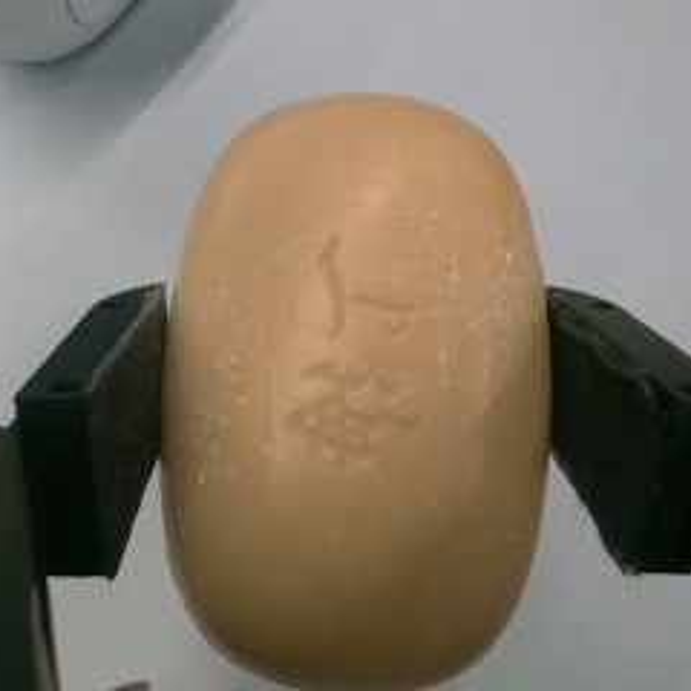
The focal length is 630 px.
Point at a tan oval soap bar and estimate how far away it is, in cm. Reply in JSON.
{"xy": [355, 372], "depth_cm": 7.7}
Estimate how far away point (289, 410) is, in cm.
7.7
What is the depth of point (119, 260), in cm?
21.4
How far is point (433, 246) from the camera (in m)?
0.081
